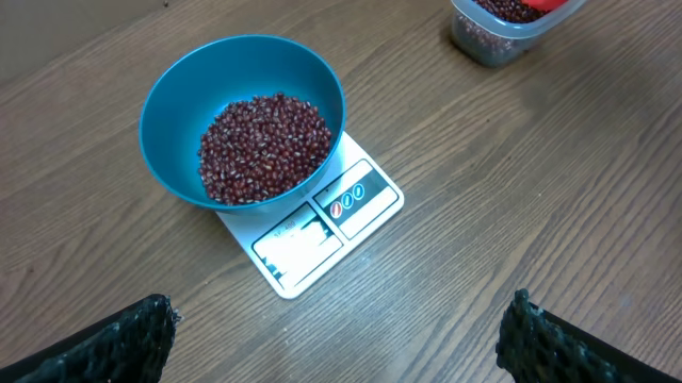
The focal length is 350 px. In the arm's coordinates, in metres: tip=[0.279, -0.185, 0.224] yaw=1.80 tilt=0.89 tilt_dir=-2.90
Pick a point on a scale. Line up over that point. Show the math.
Scale: pixel (296, 240)
Going straight down, the gripper lands at: (344, 339)
Gap right in the picture ≈ -0.044 m
Gap up in the picture ≈ 0.084 m
Picture right, in the arm's axes = (cos(yaw), sin(yaw)) = (cos(1.80), sin(1.80)) = (-0.227, 0.974)
Picture up, in the arm's axes = (-sin(yaw), cos(yaw)) = (-0.974, -0.227)
Move = gap right × picture right + gap up × picture up = -0.044 × (-0.227, 0.974) + 0.084 × (-0.974, -0.227) = (-0.072, -0.062) m
New position = tip + move = (0.279, -0.185) + (-0.072, -0.062) = (0.207, -0.247) m
Length of the move = √((-0.072)² + (-0.062)²) = 0.095 m
Already lined up (within 0.02 m)? 0.095 ≥ 0.02, so no
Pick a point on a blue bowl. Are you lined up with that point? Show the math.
Blue bowl: pixel (247, 65)
Going straight down, the gripper lands at: (344, 339)
Gap right in the picture ≈ -0.096 m
Gap up in the picture ≈ 0.247 m
Picture right, in the arm's axes = (cos(yaw), sin(yaw)) = (cos(1.80), sin(1.80)) = (-0.227, 0.974)
Picture up, in the arm's axes = (-sin(yaw), cos(yaw)) = (-0.974, -0.227)
Move = gap right × picture right + gap up × picture up = -0.096 × (-0.227, 0.974) + 0.247 × (-0.974, -0.227) = (-0.219, -0.150) m
New position = tip + move = (0.279, -0.185) + (-0.219, -0.150) = (0.060, -0.335) m
Length of the move = √((-0.219)² + (-0.150)²) = 0.265 m
Lined up (within 0.02 m)? 0.265 ≥ 0.02, so no
